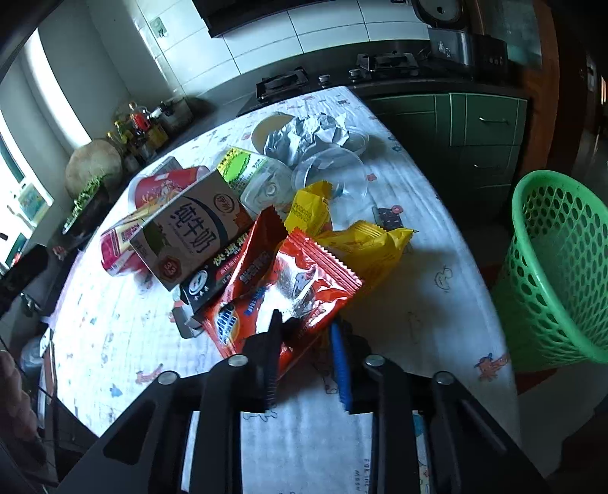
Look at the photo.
Operator: Not the pixel distance, the real one: how far is the black packet located at <217, 270> from pixel <304, 320>, in centimeters?
Robot: 10.8
Operator: the depth at the red snack wrapper located at <289, 285>, in centimeters?
Robot: 12.8
Operator: how far apart the milk carton located at <190, 236> and pixel <255, 389>
(Unit: centimeters)
Robot: 16.8
Operator: The black packet located at <217, 270> vs pixel <434, 295>: is the first one farther from the camera?
Robot: yes
Operator: Quick one: pixel <255, 192> or pixel <255, 389>, which is farther out from the camera?
Robot: pixel <255, 192>
